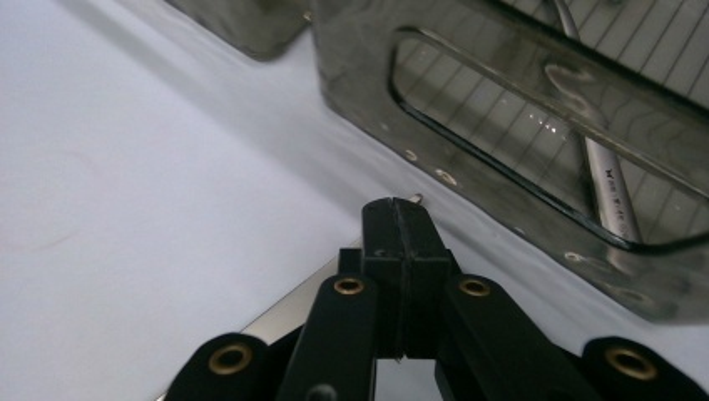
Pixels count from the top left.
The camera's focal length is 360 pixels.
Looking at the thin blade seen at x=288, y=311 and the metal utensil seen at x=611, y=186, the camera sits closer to the thin blade.
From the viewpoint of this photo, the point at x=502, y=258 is 5.1 inches away.
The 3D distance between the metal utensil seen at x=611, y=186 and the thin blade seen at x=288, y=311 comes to 5.1 inches.
